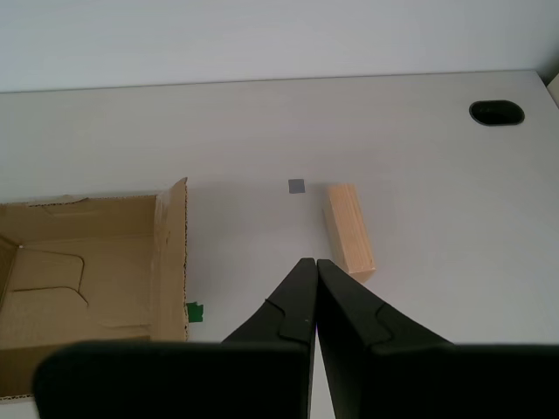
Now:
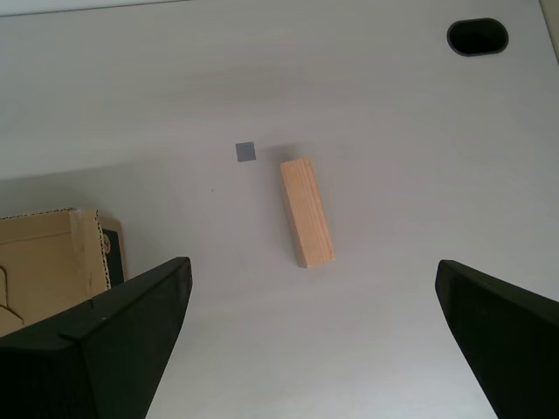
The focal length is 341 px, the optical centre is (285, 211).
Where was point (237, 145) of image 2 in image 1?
[289, 180]
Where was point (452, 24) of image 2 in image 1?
[473, 103]
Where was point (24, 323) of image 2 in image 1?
[88, 307]
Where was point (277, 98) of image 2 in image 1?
[325, 148]
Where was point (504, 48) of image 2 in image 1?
[521, 121]
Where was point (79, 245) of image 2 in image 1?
[162, 216]
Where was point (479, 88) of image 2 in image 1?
[503, 150]
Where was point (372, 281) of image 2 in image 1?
[411, 308]
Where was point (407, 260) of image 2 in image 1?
[446, 291]
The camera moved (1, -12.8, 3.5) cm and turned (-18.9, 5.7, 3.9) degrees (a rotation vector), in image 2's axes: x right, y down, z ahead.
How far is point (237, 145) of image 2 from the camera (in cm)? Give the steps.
Same point in image 1: (289, 180)
Lens distortion: small
With the camera's turn undone = (289, 180) rotated by (18.9, -5.7, -3.9) degrees = (247, 59)
Shift in y = 59 - 145 = -86 px
Pixels from centre = 59 - 211 = -152 px
Depth = (focal length * move down - pixels from centre * move ahead) / shift = (341 * (-12.8) - (-152) * 3.5) / (-86) = (-4364.8 - (-532)) / (-86) = -3832.8 / (-86) = 44.6 cm
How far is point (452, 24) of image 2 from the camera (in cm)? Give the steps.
Same point in image 1: (473, 103)
Lens distortion: small
With the camera's turn undone = (473, 103) rotated by (18.9, -5.7, -3.9) degrees = (448, -45)
Shift in y = -45 - 24 = -69 px
Pixels from centre = -45 - 211 = -256 px
Depth = (focal length * move down - pixels from centre * move ahead) / shift = (341 * (-12.8) - (-256) * 3.5) / (-69) = (-4364.8 - (-896)) / (-69) = -3468.8 / (-69) = 50.3 cm
